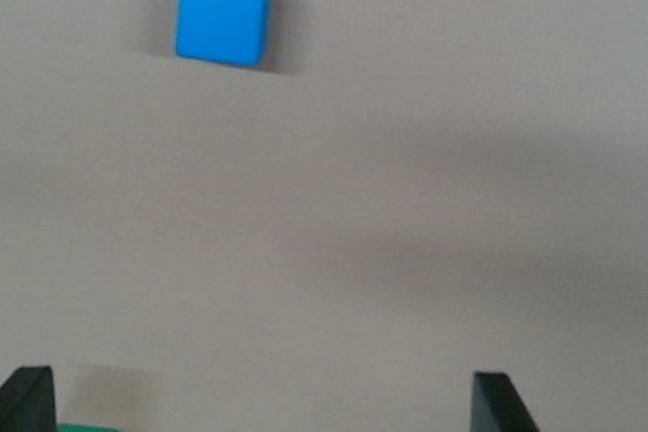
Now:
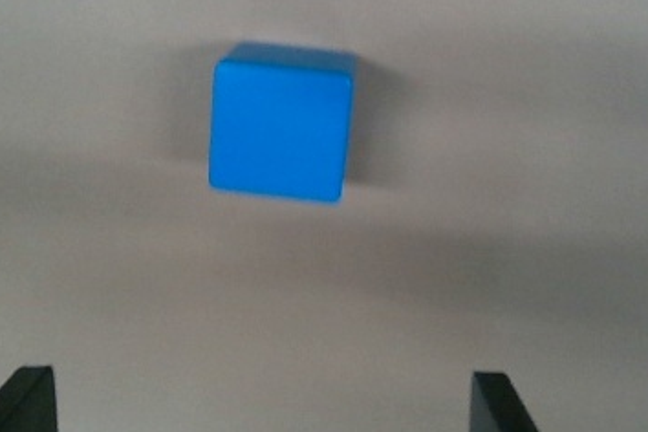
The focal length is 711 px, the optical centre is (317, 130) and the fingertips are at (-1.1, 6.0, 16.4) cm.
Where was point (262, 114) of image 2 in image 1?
[210, 6]
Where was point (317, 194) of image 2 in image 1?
[243, 60]
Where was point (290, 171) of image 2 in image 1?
[227, 43]
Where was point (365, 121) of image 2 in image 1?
[280, 30]
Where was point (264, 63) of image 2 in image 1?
out of view
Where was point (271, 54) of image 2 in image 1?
out of view
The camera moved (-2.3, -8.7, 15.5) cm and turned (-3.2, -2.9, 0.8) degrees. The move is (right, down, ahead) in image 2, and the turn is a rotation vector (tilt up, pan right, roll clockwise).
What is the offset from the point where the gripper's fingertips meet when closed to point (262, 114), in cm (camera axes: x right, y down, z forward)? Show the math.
Same point in image 1: (210, 6)
Lens distortion: small
Without the rotation = (210, 6) rotated by (3.2, 2.9, -0.8) degrees = (244, -33)
Shift in y = -33 − 114 = -147 px
Pixels from centre = -33 − 130 = -163 px
Depth = (focal length × move down − pixels from centre × move ahead) / shift = (711 × (-8.7) − (-163) × 15.5) / (-147) = (-6185.7 − (-2526.5)) / (-147) = -3659.2 / (-147) = 24.9 cm
Right of the camera = (x − centre x) × depth / focal length = (262 − 317) × 24.9 / 711 = -1.9 cm
Down from the camera = (y − centre y) × depth / focal length = (114 − 130) × 24.9 / 711 = -0.6 cm
Offset = (right, down, depth) − fingertips = (-1.9, -0.6, 24.9) − (-1.1, 6.0, 16.4) = (-0.8, -6.6, 8.5) cm
Between the fingers? no
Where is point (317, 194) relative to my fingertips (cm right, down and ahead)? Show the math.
Same point in image 1: (243, 60)
Lens distortion: small
Without the rotation = (243, 60) rotated by (3.2, 2.9, -0.8) degrees = (278, 21)
Shift in y = 21 − 194 = -173 px
Pixels from centre = 21 − 130 = -109 px
Depth = (focal length × move down − pixels from centre × move ahead) / shift = (711 × (-8.7) − (-109) × 15.5) / (-173) = (-6185.7 − (-1689.5)) / (-173) = -4496.2 / (-173) = 26.0 cm
Right of the camera = (x − centre x) × depth / focal length = (317 − 317) × 26.0 / 711 = 0.0 cm
Down from the camera = (y − centre y) × depth / focal length = (194 − 130) × 26.0 / 711 = 2.3 cm
Offset = (right, down, depth) − fingertips = (0.0, 2.3, 26.0) − (-1.1, 6.0, 16.4) = (1.1, -3.7, 9.6) cm
Between the fingers? no
